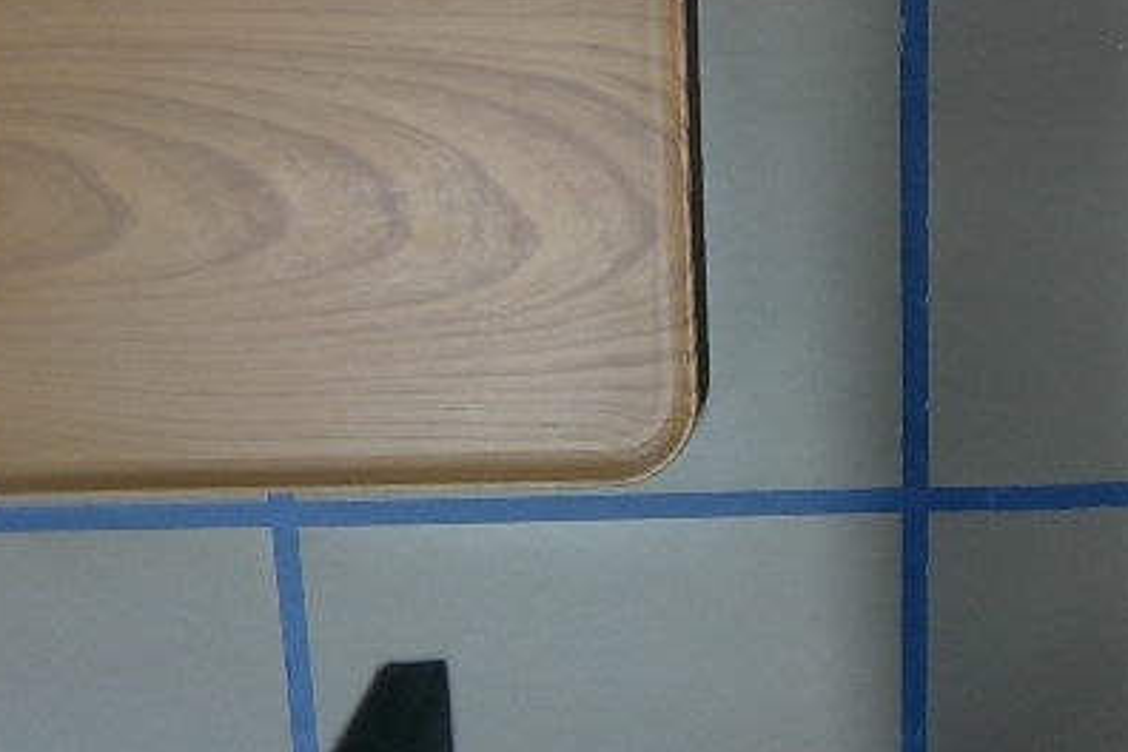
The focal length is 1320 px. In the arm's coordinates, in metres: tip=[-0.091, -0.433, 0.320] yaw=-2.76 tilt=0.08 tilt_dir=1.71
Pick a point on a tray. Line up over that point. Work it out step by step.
Tray: at (243, 183)
Spot straight below the gripper: (793, 208)
Offset right in the picture ≈ -0.201 m
Offset up in the picture ≈ 0.012 m
Picture right, in the arm's axes = (cos(yaw), sin(yaw)) = (cos(-2.76), sin(-2.76)) = (-0.928, -0.372)
Picture up, in the arm's axes = (-sin(yaw), cos(yaw)) = (0.372, -0.928)
Move = offset right × picture right + offset up × picture up = -0.201 × (-0.928, -0.372) + 0.012 × (0.372, -0.928) = (0.191, 0.064) m
New position = tip + move = (-0.091, -0.433) + (0.191, 0.064) = (0.100, -0.369) m
Length of the move = √(0.191² + 0.064²) = 0.201 m
Lined up to begin with (within 0.02 m)? 0.201 ≥ 0.02, so no
